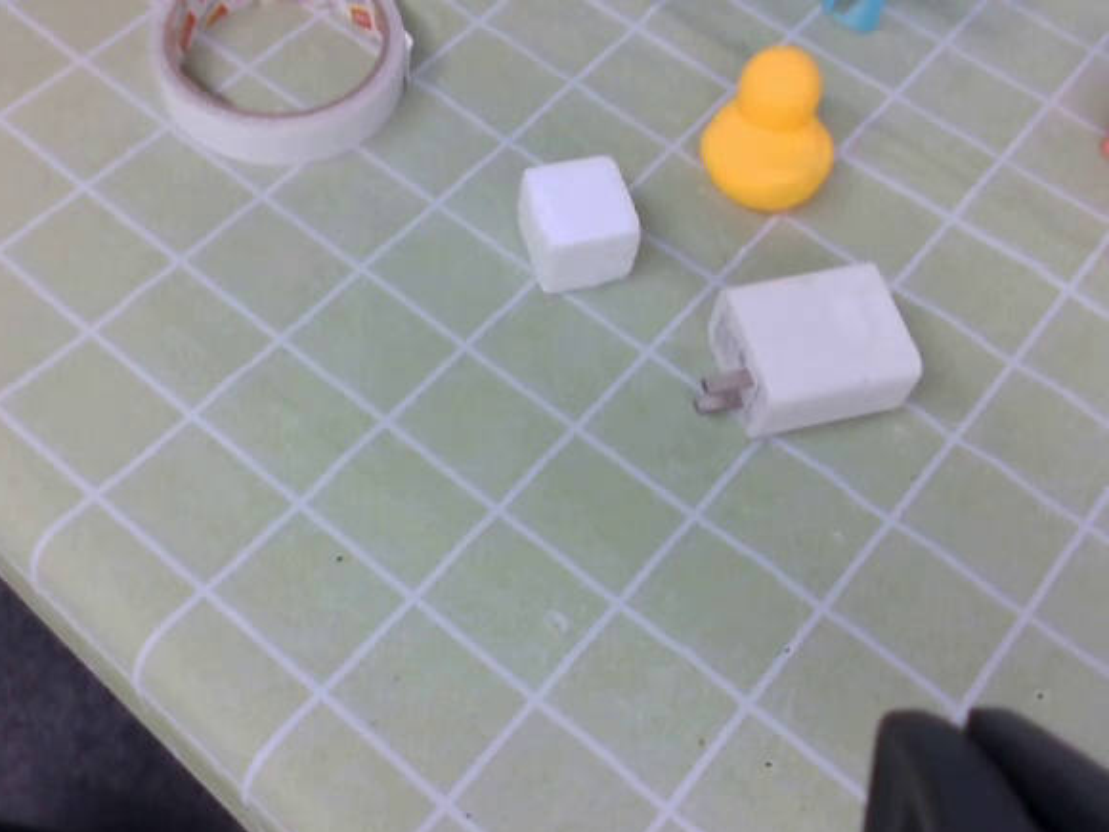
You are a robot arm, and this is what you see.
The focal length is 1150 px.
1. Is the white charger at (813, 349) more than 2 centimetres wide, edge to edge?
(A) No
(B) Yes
(B)
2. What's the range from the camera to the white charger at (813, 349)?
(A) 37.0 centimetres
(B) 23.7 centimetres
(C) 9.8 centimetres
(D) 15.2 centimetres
(A)
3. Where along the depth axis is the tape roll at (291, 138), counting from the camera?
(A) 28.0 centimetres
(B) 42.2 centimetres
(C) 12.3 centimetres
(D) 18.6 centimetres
(B)
